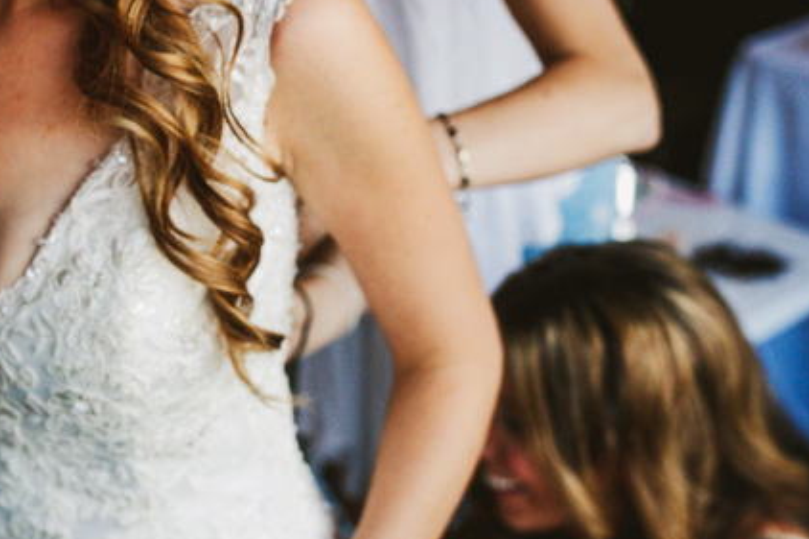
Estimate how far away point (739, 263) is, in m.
2.63
